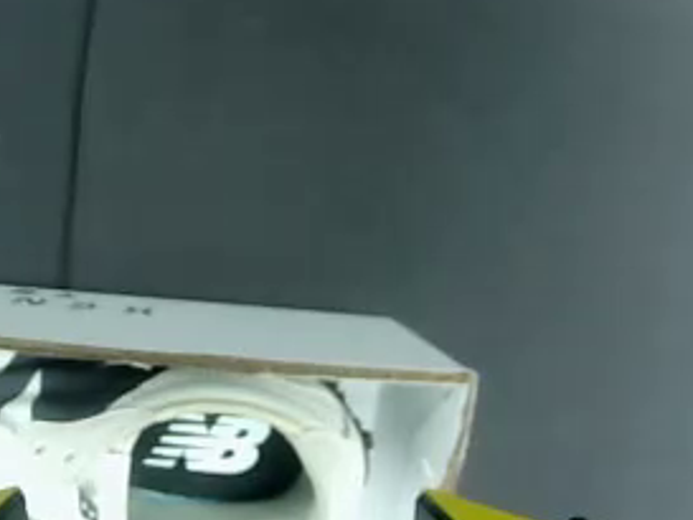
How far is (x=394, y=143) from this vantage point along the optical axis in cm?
29.6

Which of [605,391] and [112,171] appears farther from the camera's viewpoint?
[605,391]

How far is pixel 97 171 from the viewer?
25.7cm

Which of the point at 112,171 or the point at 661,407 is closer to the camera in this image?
the point at 112,171

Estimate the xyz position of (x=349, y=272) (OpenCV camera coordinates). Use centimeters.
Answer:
(0.2, 0.7, 29.6)

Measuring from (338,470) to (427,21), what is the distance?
0.25m

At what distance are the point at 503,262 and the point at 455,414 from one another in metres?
0.14

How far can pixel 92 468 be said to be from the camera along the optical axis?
0.17m

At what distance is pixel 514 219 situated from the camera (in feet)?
1.05

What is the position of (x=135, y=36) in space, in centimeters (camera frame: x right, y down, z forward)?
(-10.7, -12.3, 25.5)

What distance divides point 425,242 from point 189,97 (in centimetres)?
15.2

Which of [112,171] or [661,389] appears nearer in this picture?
[112,171]

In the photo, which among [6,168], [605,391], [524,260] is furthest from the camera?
[605,391]

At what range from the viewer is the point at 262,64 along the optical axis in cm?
27.4

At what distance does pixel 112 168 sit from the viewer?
259mm

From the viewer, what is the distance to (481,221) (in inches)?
12.34

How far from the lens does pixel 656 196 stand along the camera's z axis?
350 mm

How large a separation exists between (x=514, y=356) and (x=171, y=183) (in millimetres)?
231

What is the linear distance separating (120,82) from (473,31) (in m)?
0.21

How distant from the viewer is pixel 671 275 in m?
0.36

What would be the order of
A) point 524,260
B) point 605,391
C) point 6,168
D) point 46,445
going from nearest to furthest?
point 46,445 < point 6,168 < point 524,260 < point 605,391

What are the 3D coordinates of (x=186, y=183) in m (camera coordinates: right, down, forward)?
(-0.082, -0.041, 0.270)
